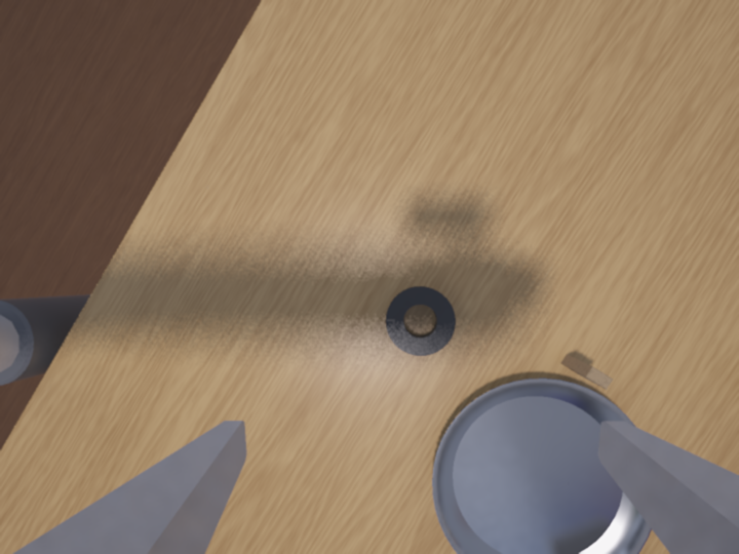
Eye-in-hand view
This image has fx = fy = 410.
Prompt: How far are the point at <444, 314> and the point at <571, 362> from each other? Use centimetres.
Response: 12 centimetres.

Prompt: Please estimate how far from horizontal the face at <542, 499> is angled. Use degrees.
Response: 0 deg.

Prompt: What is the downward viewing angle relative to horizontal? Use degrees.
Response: 86 deg.

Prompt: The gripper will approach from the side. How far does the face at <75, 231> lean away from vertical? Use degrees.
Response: 90 deg.

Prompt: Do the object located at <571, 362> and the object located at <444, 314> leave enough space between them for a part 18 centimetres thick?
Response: No.

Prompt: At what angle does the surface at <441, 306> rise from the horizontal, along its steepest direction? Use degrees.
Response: 0 deg.

